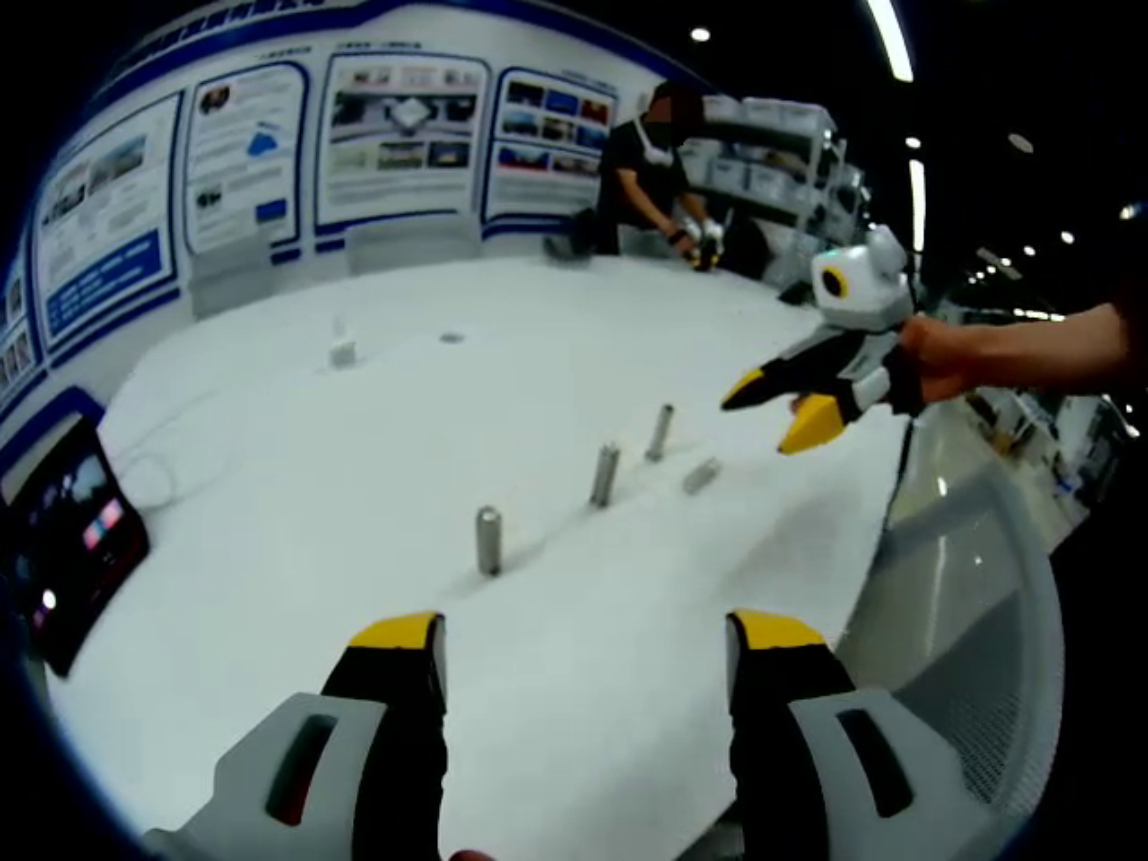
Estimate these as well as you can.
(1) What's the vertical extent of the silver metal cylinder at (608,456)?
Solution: 2.2 in.
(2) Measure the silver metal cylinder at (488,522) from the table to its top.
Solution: 2.2 in.
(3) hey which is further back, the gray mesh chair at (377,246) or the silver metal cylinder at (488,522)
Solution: The gray mesh chair.
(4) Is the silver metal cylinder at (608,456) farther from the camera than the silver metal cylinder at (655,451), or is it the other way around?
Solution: The silver metal cylinder at (655,451).
